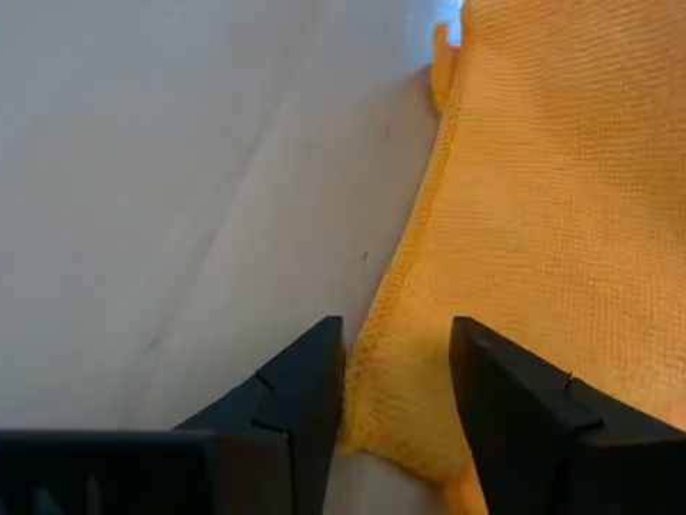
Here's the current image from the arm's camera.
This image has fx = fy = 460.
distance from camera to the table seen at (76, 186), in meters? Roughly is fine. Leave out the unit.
0.09
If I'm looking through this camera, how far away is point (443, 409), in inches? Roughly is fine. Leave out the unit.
4
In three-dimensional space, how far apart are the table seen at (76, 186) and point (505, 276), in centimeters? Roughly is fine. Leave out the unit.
10
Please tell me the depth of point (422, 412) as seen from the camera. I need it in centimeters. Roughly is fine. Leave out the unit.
10
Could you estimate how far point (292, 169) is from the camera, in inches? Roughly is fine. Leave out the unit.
4
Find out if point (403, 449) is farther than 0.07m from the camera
yes
